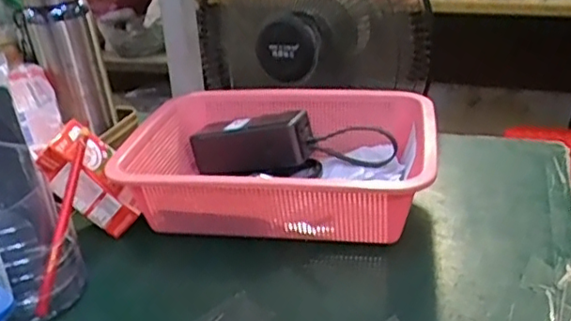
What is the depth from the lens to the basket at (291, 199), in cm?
63.3
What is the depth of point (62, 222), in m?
0.50
